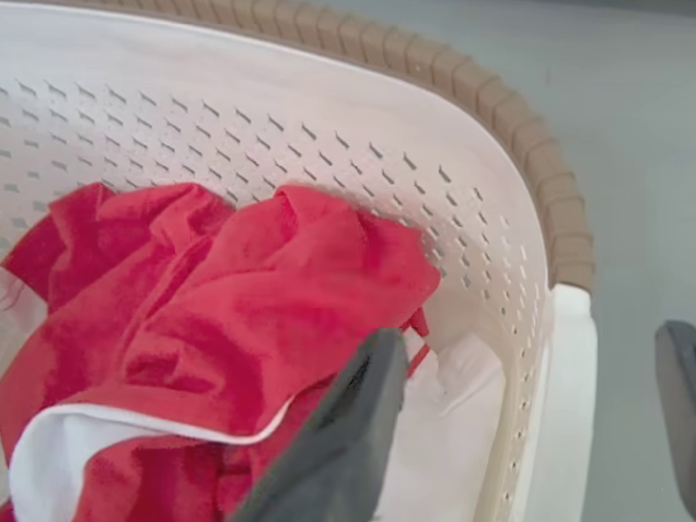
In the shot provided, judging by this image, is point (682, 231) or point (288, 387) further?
point (682, 231)

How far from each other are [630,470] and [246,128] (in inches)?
7.81

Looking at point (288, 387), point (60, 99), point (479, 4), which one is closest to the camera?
point (288, 387)

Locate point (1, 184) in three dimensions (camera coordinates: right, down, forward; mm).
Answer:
(-129, -29, 283)

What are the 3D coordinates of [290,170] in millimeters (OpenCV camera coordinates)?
(-19, -32, 242)

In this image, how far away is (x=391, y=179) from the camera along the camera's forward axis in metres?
0.216

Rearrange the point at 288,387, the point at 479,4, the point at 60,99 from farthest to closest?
the point at 479,4 > the point at 60,99 > the point at 288,387

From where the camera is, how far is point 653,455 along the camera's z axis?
0.238 meters

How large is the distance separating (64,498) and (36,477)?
10mm

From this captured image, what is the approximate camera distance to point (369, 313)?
8.03 inches

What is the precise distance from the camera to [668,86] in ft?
0.951

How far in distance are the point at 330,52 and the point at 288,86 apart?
2.6cm

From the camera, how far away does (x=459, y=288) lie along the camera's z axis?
0.741 ft

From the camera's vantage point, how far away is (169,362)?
217mm

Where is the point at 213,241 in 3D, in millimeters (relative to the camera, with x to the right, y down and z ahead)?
(-48, -7, 257)

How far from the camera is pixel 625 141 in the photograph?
28.9cm

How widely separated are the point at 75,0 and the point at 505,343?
16.9cm

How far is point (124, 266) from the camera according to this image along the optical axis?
0.900 feet

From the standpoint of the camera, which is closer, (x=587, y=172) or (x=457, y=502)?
(x=457, y=502)

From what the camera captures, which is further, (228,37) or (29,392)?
(29,392)

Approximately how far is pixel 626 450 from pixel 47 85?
25.7cm

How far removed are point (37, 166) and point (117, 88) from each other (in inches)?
2.37

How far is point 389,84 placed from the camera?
0.185m
